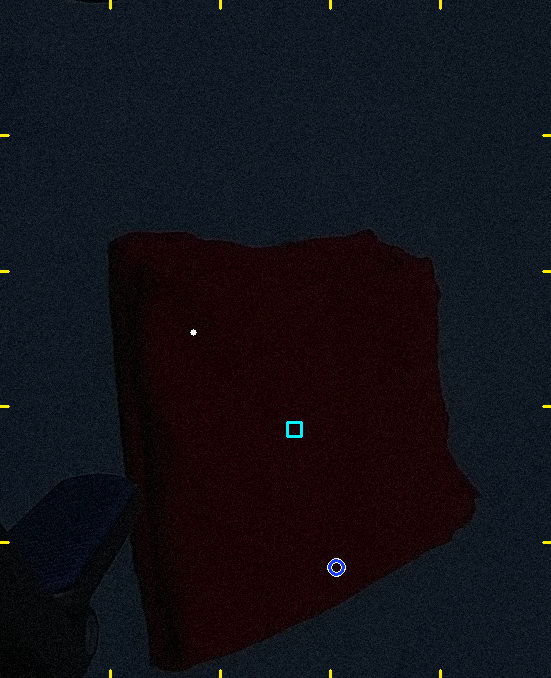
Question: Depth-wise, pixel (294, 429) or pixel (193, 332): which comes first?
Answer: That would be pixel (193, 332).

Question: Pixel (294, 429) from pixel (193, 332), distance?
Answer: I get 2.6 inches.

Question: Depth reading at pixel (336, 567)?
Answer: About 12.1 inches from the camera.

